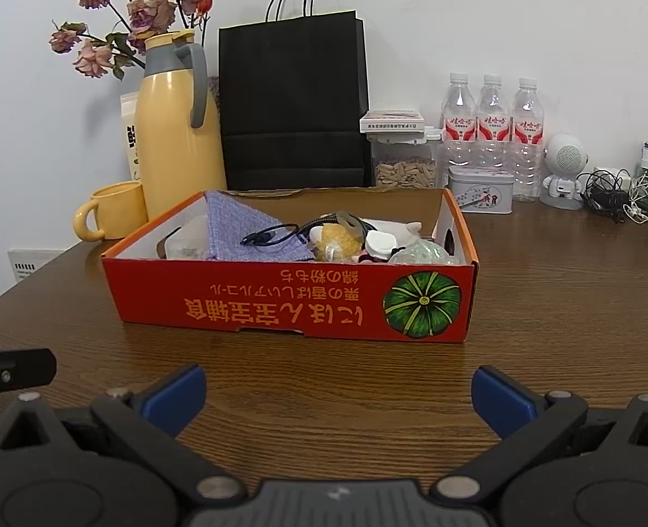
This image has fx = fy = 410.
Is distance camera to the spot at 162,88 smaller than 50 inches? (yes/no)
Yes.
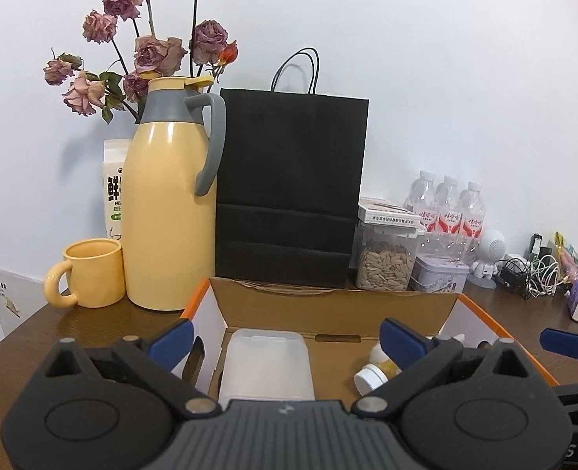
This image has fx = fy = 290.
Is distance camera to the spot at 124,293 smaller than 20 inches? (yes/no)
Yes.
